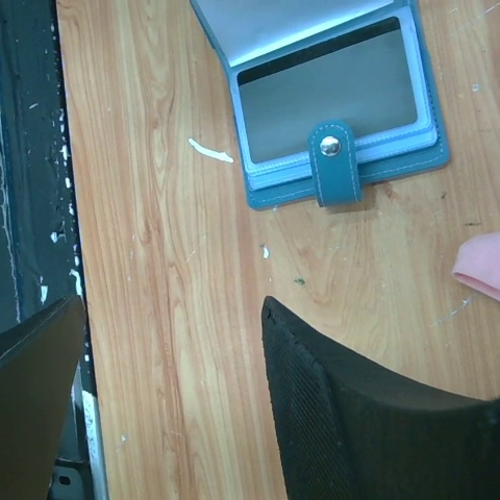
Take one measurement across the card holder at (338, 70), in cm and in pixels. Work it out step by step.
True size ≈ 9.9 cm
Edges: (235, 110), (429, 64)
Size in pixels = √((429 − 235)² + (110 − 64)²) = 199 px
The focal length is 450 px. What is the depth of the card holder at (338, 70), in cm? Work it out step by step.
Depth = focal length × true size ÷ size in pixels = 450 × 9.9 ÷ 199 = 22.4 cm
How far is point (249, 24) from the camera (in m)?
0.239
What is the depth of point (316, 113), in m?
0.235
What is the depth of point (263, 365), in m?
0.261
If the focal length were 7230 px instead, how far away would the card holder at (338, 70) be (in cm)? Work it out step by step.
Depth = focal length × true size ÷ size in pixels = 7230 × 9.9 ÷ 199 = 359.7 cm
